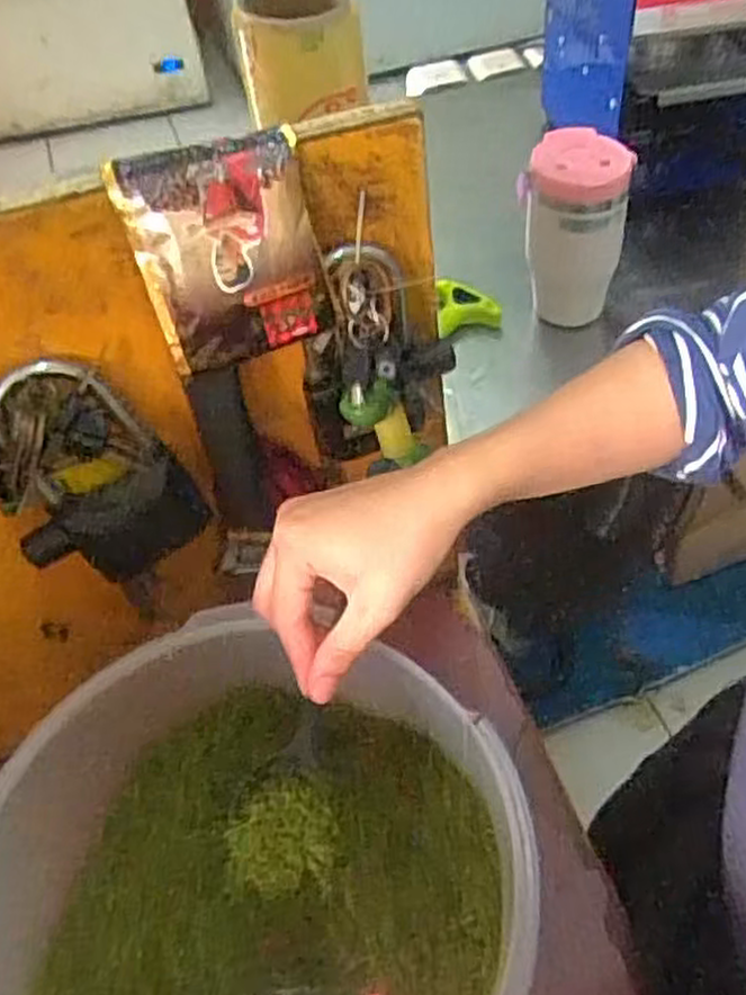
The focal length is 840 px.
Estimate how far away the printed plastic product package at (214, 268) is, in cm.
40.8
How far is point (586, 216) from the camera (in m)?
0.761
